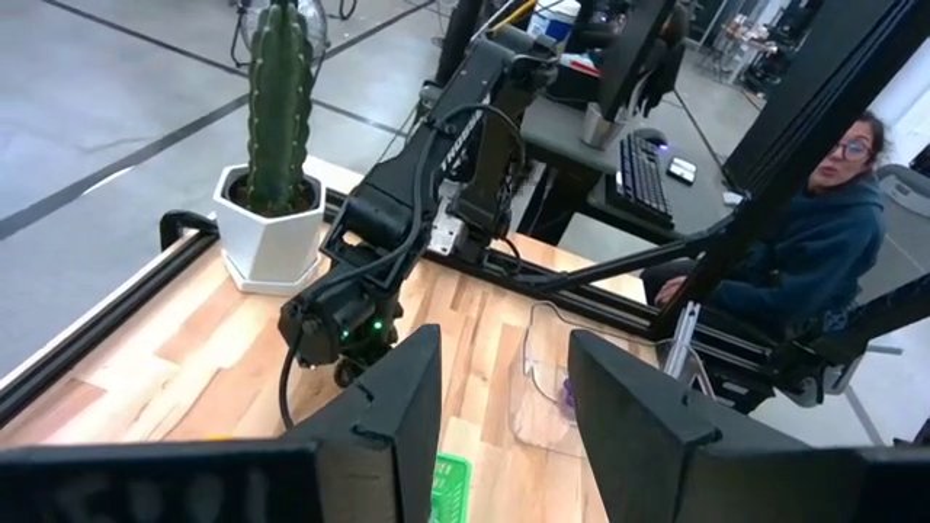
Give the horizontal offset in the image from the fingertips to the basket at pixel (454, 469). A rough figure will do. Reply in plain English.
Looks like 1 in left.
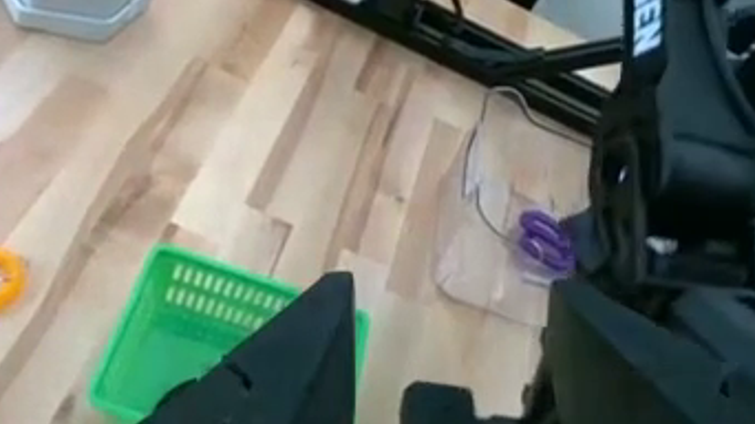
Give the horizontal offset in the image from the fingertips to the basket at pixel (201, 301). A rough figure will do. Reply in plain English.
Looks like 6 in left.
